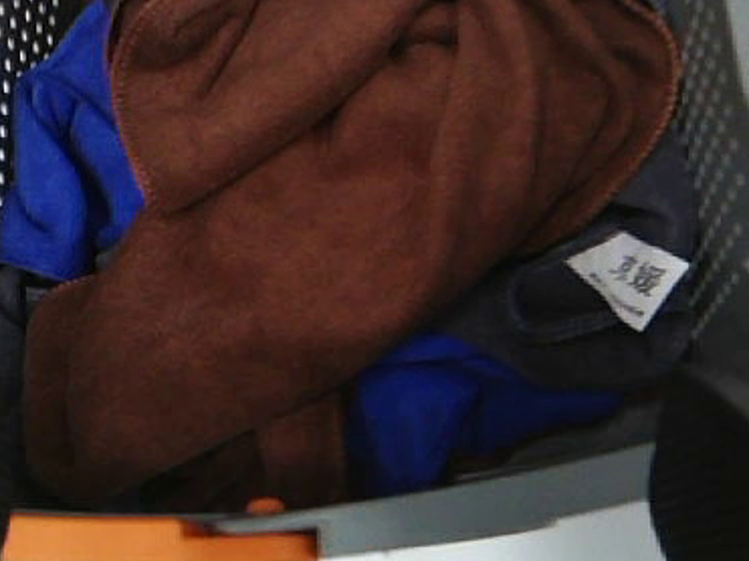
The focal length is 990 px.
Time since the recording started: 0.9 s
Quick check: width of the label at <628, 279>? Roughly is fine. Approx. 1 inch
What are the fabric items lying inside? A basket with perforated sides
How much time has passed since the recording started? 0.9 seconds have passed since the recording started.
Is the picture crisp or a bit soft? A bit soft and grainy
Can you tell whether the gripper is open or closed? No, it isn't clear from this view
